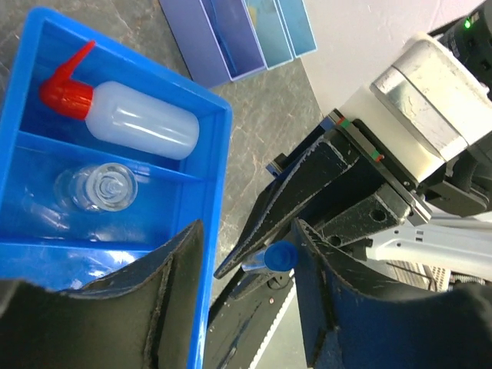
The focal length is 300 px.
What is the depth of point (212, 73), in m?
0.378
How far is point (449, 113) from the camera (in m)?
0.112
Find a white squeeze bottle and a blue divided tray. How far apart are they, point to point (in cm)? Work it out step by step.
White squeeze bottle: pixel (121, 115), depth ≈ 28.4 cm
Blue divided tray: pixel (38, 138), depth ≈ 23.2 cm
Gap across the image ≈ 5.2 cm
Depth gap = 28.4 − 23.2 = 5.2 cm
Distance = √(gap across the image² + depth gap²) = √(5.2² + 5.2²) = 7.4 cm
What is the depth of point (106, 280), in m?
0.076
